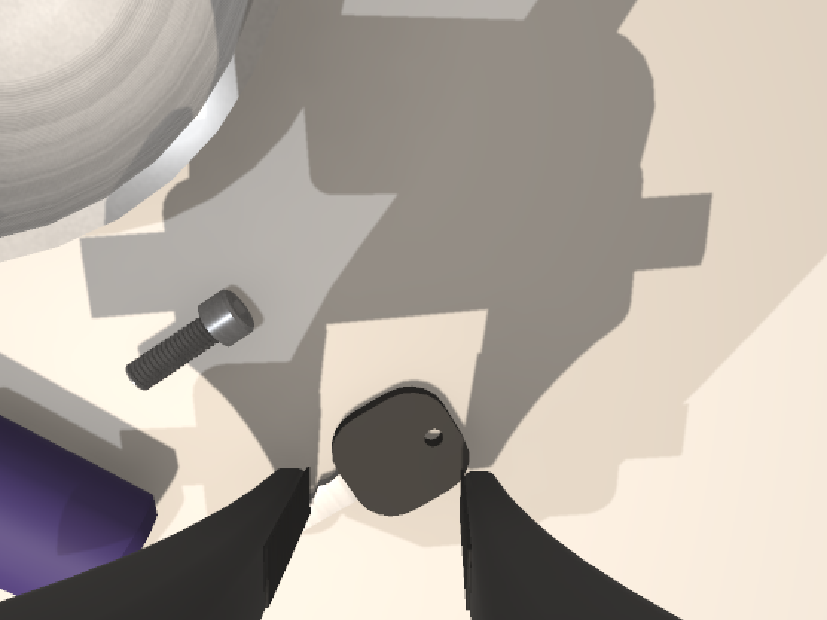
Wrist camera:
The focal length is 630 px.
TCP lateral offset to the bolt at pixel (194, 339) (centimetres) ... 3 left
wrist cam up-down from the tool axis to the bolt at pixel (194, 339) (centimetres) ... 3 up
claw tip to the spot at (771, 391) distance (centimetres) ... 9
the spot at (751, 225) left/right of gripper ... right
